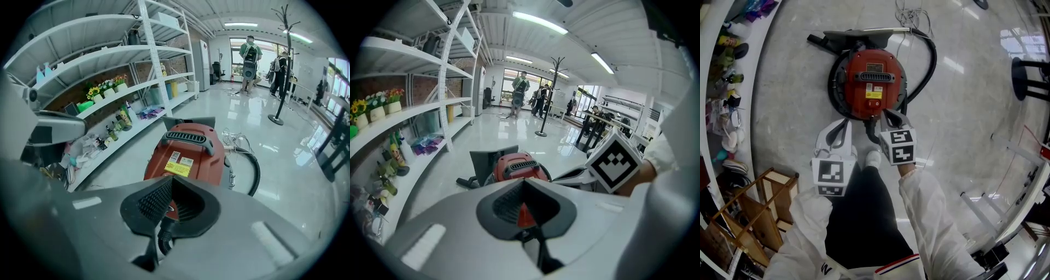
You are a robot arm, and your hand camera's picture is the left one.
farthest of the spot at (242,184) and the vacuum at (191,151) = spot at (242,184)
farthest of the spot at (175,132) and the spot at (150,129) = spot at (150,129)
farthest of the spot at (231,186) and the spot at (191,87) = spot at (191,87)
